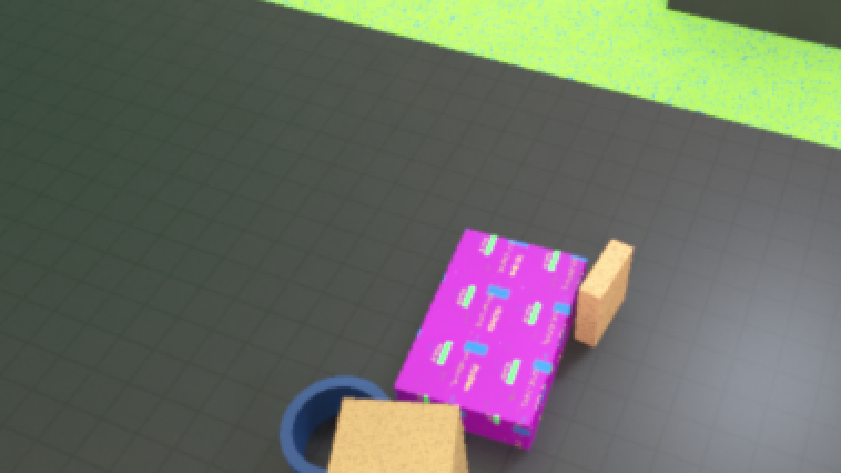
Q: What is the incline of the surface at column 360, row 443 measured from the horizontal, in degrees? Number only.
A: 0
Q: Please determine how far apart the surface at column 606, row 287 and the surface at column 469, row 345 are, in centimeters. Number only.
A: 13
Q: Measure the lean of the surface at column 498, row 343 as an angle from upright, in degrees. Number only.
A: 90
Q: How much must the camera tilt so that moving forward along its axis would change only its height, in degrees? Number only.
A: 40
